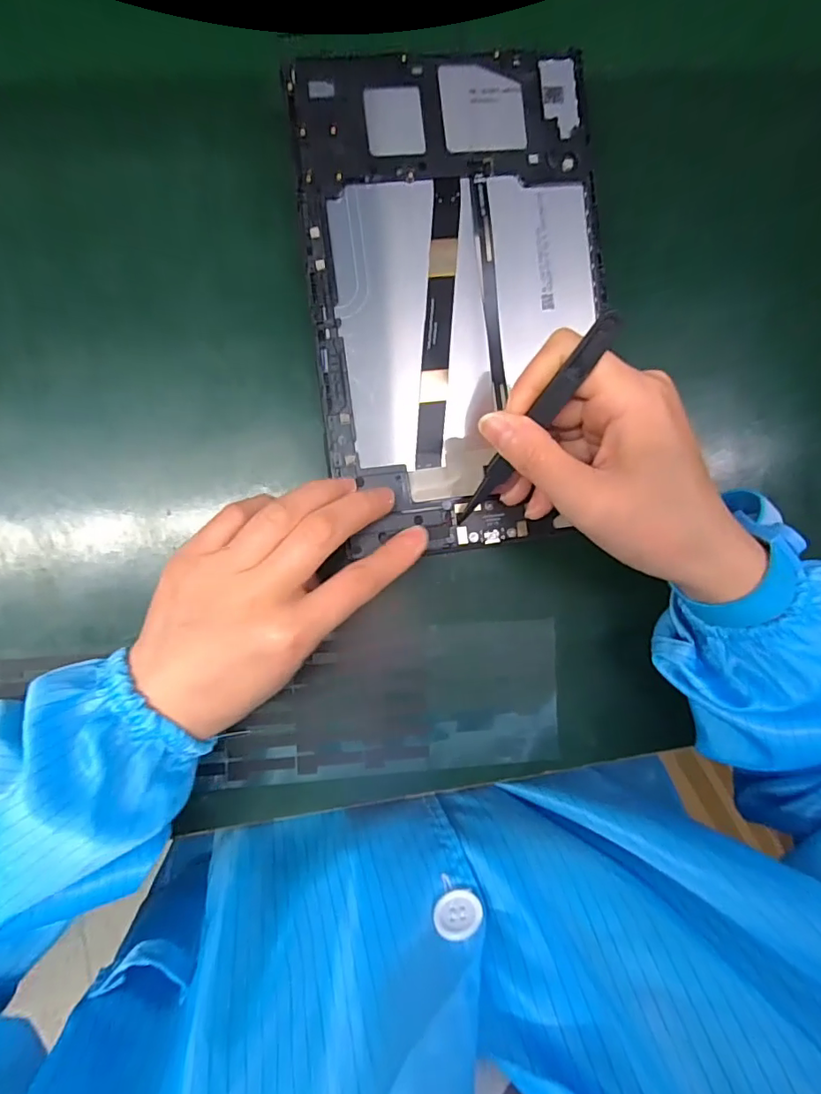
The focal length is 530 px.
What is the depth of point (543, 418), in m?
0.228
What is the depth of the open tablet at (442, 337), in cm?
26.6
